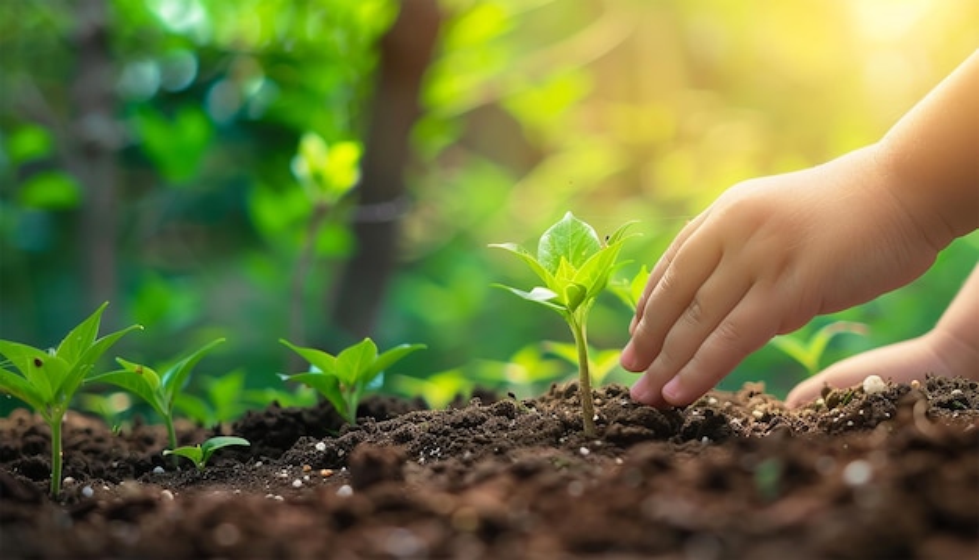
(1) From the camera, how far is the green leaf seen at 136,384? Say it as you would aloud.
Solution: fifty-nine centimetres
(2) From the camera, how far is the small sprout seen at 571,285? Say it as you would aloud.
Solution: fifty-two centimetres
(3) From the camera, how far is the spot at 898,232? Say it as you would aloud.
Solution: fifty-six centimetres
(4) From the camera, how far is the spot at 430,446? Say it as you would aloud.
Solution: fifty-five centimetres
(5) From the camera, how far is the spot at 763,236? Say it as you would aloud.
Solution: fifty-five centimetres
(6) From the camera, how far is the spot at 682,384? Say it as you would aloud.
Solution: fifty-five centimetres
